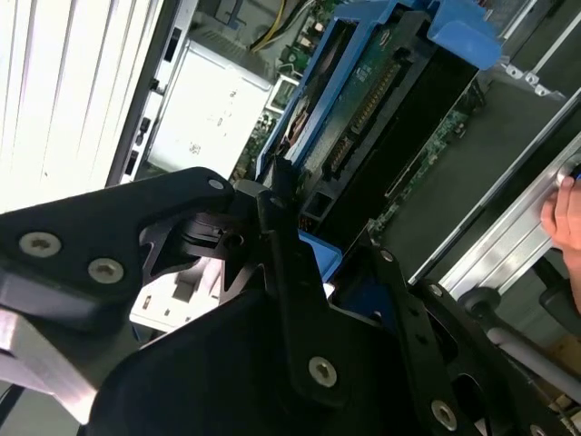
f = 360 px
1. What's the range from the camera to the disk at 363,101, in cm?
11.0 cm.
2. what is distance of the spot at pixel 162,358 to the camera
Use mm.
61 mm.
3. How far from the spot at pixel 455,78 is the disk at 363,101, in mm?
26 mm.
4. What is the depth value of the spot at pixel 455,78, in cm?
10.1 cm.
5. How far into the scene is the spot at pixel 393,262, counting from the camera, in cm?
12.2 cm.
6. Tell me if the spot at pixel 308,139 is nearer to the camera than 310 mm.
Yes.
